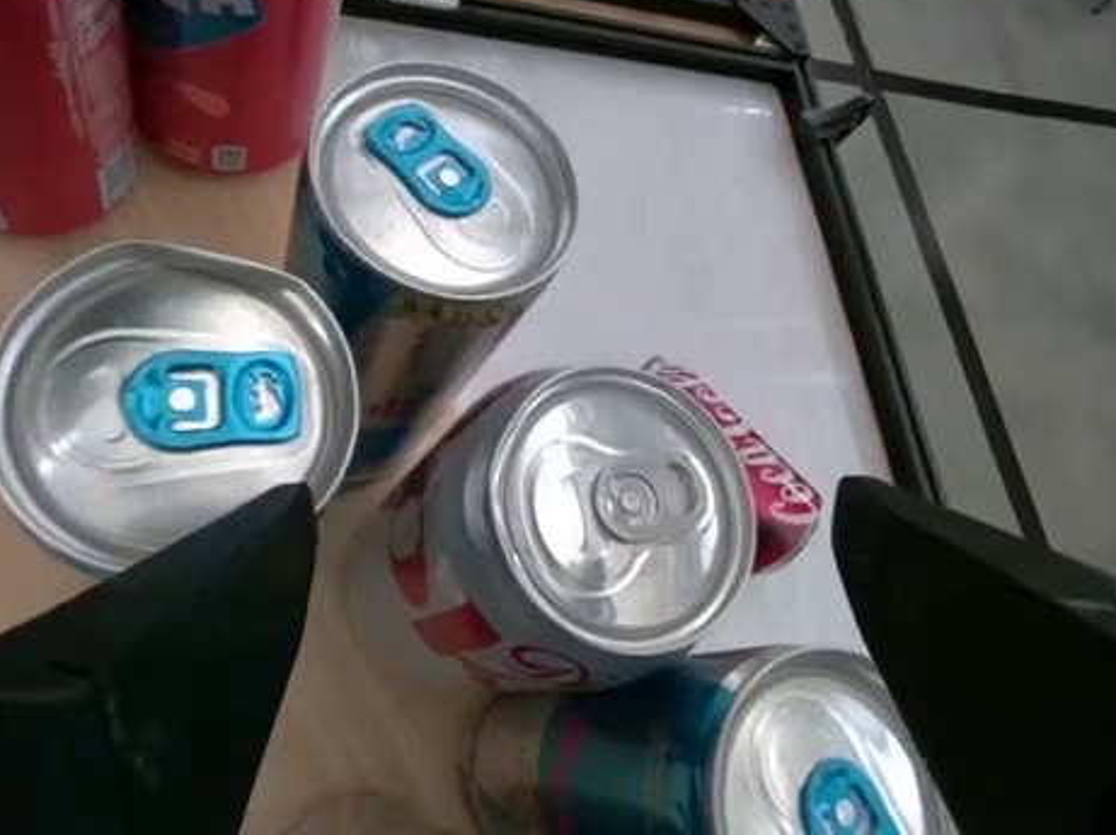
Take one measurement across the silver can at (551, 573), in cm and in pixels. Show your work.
Actual span ≈ 5.8 cm
Endpoints: (551, 371), (551, 686)
Span in pixels = 686 - 371 = 315 px
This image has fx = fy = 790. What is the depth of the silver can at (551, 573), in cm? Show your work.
Distance from the camera = focal length * actual span / span in pixels = 790 * 5.8 / 315 = 14.5 cm
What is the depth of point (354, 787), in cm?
22.3
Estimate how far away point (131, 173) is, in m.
0.252
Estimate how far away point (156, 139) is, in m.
0.258
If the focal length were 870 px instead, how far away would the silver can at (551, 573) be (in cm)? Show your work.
Distance from the camera = focal length * actual span / span in pixels = 870 * 5.8 / 315 = 16.0 cm
